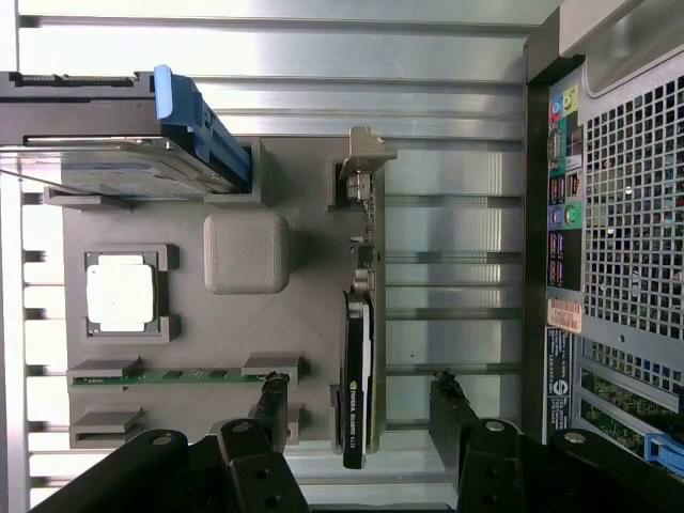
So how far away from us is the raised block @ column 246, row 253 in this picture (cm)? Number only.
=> 14.6
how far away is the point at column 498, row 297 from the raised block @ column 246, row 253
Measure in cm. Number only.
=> 21.0
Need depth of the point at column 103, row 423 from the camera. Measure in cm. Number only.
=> 26.7
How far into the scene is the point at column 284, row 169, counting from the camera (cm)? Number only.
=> 28.6
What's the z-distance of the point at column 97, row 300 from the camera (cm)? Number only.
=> 26.8
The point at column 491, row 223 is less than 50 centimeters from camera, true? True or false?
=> True.
